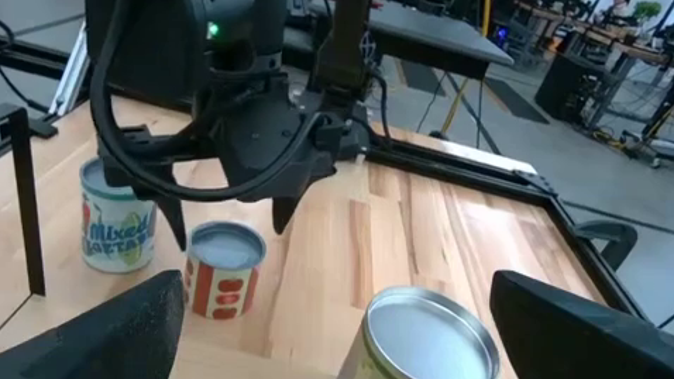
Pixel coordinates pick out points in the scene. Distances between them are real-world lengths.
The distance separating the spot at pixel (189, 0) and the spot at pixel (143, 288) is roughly 6.0 inches.
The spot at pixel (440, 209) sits 26.3 inches from the camera.
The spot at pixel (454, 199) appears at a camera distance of 27.8 inches.
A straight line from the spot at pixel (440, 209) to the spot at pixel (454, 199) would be 2.0 inches long.
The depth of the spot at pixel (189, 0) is 7.8 inches.
